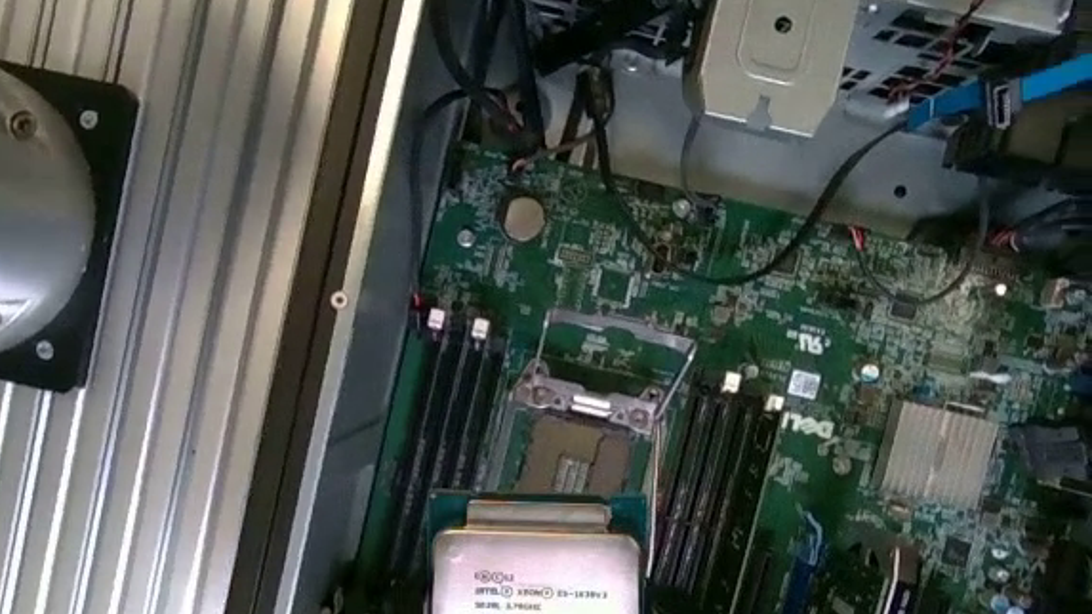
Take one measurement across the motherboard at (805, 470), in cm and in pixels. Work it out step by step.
True size: about 31.9 cm
Opposite edges: (397, 386), (1067, 525)
Size in pixels = sqrt((1067 - 397)^2 + (525 - 386)^2) = 684 px
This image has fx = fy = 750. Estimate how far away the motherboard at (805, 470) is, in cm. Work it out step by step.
Distance = focal length * true size / size in pixels = 750 * 31.9 / 684 = 35.0 cm
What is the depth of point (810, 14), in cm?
26.1
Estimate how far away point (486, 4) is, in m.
0.350
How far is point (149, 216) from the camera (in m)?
0.389
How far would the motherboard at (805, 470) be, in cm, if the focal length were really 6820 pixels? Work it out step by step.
Distance = focal length * true size / size in pixels = 6820 * 31.9 / 684 = 318.1 cm
